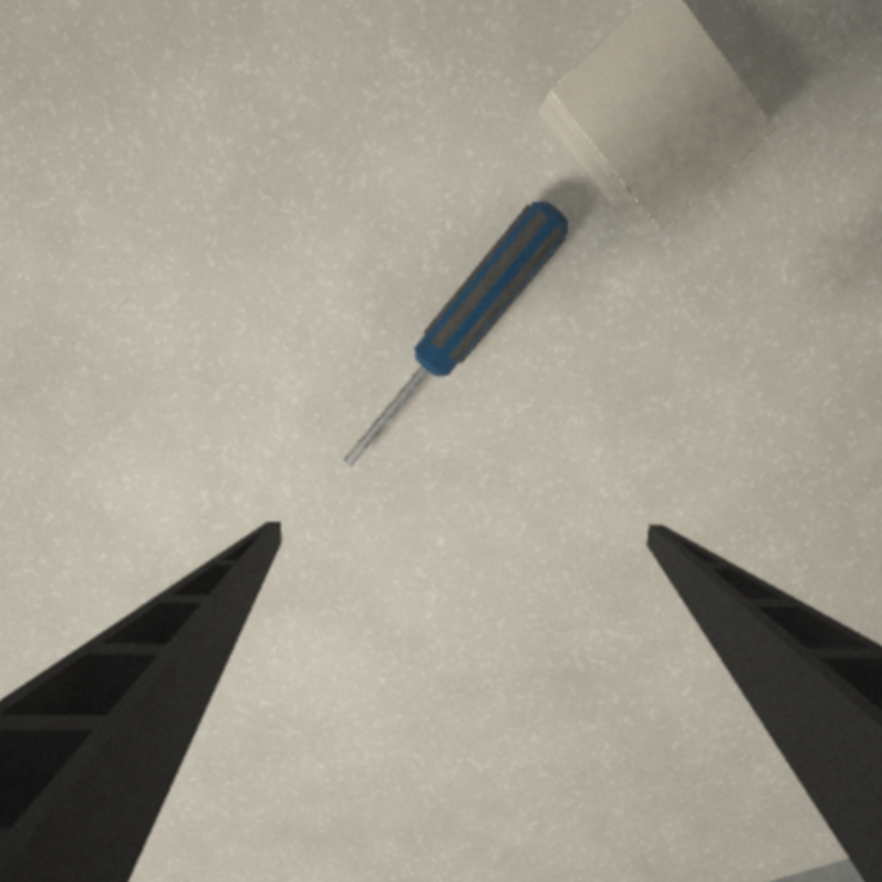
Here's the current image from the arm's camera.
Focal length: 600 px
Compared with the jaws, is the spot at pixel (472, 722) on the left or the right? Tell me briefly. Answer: The spot at pixel (472, 722) is positioned to the gripper's right.
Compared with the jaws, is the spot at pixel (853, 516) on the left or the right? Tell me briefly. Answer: The spot at pixel (853, 516) is positioned to the gripper's right.
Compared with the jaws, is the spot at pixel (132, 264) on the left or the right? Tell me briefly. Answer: The spot at pixel (132, 264) is positioned to the gripper's left.
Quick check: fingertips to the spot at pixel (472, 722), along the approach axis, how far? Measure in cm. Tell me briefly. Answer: To be level with the spot at pixel (472, 722), the gripper must still advance 9.6 cm.
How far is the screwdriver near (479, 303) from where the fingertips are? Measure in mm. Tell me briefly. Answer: Measured at the fingertips, my distance to the screwdriver near (479, 303) is 97 mm.
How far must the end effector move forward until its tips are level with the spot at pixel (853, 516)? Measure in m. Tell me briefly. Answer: The approach-axis offset between the TCP and the spot at pixel (853, 516) is 0.091 m.
